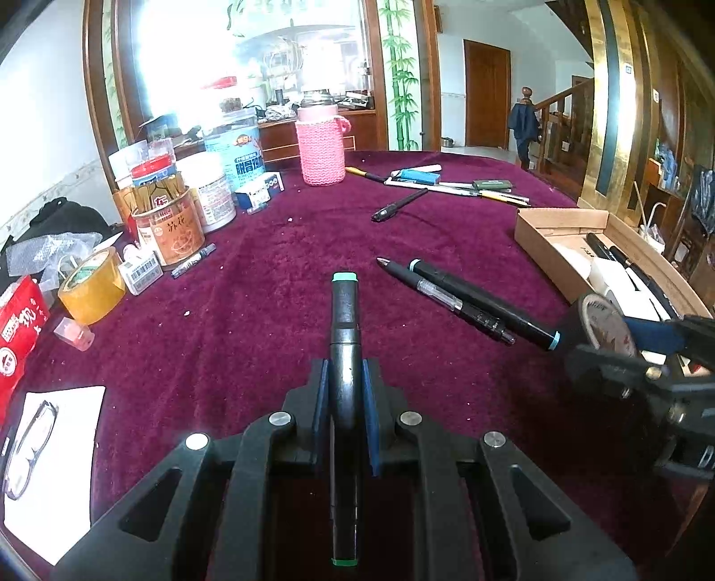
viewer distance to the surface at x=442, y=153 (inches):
22
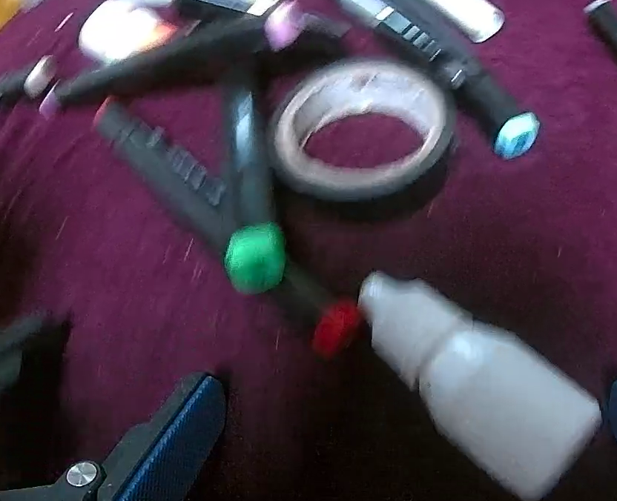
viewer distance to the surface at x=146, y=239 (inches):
6
